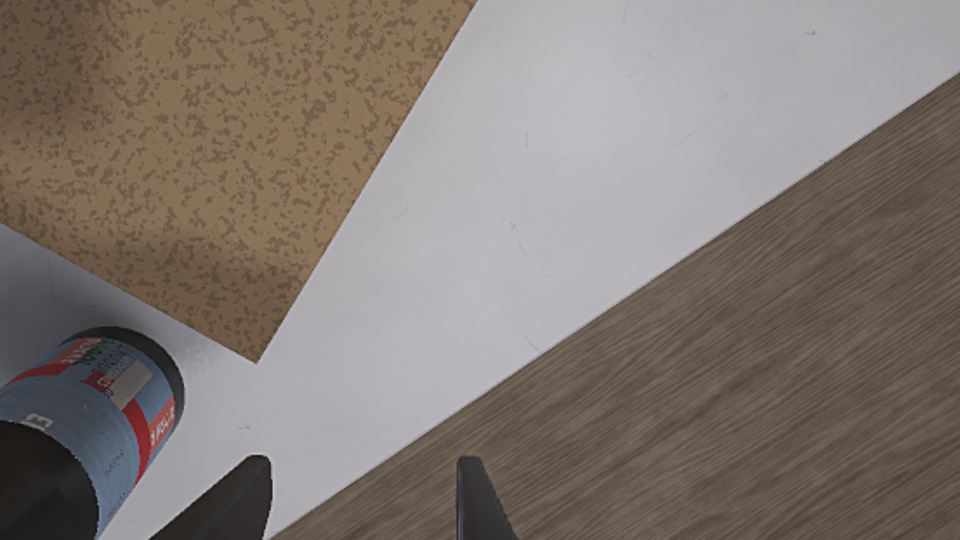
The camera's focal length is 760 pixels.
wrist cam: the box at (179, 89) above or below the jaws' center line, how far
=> Up: 4.9 cm
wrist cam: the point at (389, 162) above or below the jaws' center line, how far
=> Up: 1.6 cm
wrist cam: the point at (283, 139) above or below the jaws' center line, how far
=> Up: 3.2 cm
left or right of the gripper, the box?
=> Left
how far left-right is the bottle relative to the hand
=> Left: 11.8 cm
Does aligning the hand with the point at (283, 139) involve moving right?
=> No
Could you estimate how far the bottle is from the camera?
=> ~24.9 cm
